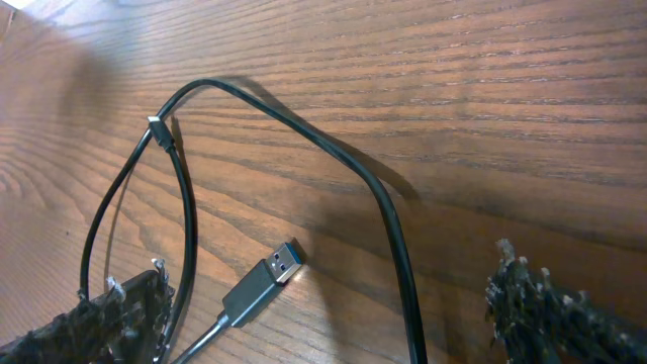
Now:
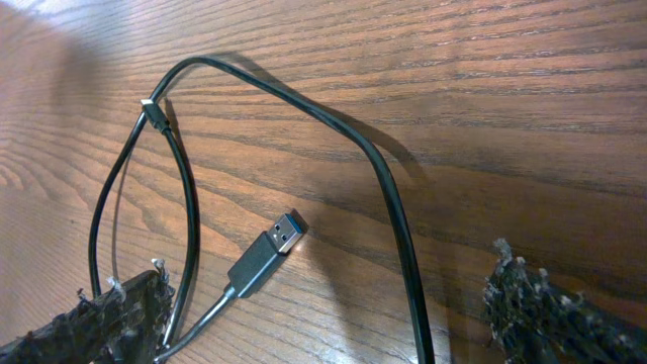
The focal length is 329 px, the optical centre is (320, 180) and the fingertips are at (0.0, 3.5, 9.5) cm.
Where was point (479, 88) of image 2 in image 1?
[487, 130]
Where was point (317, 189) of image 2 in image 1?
[318, 220]
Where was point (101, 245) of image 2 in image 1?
[94, 259]
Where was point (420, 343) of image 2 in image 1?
out of view
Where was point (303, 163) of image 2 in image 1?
[307, 192]
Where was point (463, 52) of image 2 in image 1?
[472, 93]
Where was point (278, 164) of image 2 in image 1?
[281, 191]
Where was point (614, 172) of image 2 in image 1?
[621, 225]
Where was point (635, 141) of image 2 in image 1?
[643, 195]
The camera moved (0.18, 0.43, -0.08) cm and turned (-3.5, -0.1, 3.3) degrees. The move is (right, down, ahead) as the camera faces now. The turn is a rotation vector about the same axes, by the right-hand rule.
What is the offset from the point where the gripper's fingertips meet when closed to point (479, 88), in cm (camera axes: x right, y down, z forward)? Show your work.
Match in image 1: (487, 130)
Lens distortion: small, but the shift is too small to rely on once the turn is undone
Depth by eye ≈ 11.2 cm
Right of the camera = (x − centre x) × depth / focal length = (479 − 320) × 11.2 / 329 = 5.4 cm
Down from the camera = (y − centre y) × depth / focal length = (88 − 180) × 11.2 / 329 = -3.1 cm
Offset = (right, down, depth) − fingertips = (5.4, -3.1, 11.2) − (0.0, 3.5, 9.5) = (5.4, -6.6, 1.7) cm
Is that point where the fingertips would close? no
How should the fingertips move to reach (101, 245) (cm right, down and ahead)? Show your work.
Match in image 1: (94, 259)
Lens distortion: small
With the camera's turn undone = (94, 259) rotated by (3.5, 0.1, -3.3) degrees = (102, 251)
Parallax in y = 251 − 245 = 6 px, too small to triangulate
Depth by eye ≈ 23.0 cm
Right of the camera ≈ -15.5 cm
Down from the camera ≈ 4.6 cm
Offset = (right, down, depth) − fingertips = (-15.5, 4.6, 23.0) − (0.0, 3.5, 9.5) = (-15.5, 1.1, 13.5) cm
Is that point where the fingertips would close? no
